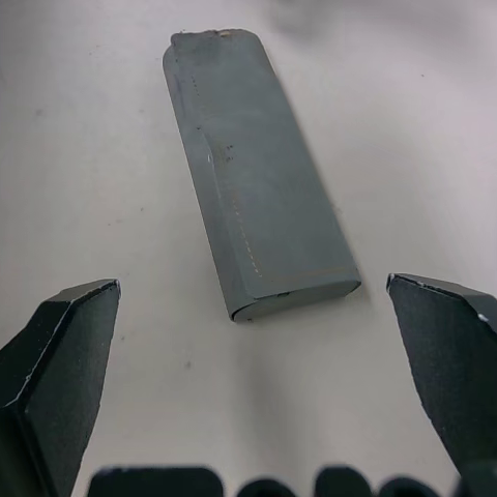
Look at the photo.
Query: How wide is the grey case where the fingers would close on it? Reply in plain English.
Result: Around 5.4 cm across.
